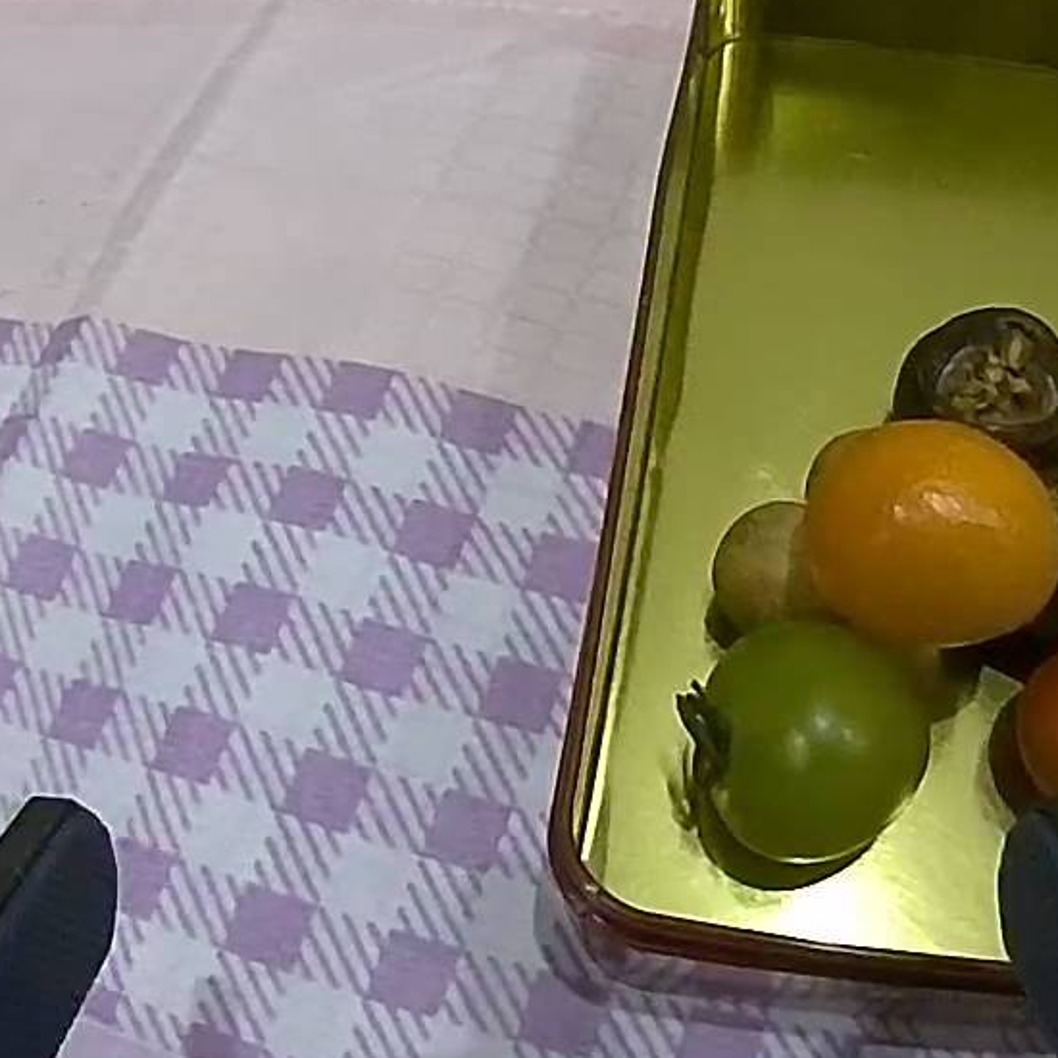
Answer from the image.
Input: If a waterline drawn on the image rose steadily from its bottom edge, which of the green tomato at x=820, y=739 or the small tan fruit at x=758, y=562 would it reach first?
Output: the green tomato
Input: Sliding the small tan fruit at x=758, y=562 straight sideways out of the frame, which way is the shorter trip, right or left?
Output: right
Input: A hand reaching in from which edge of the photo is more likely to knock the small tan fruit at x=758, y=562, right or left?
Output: right
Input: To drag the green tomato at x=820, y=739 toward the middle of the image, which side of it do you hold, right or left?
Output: left
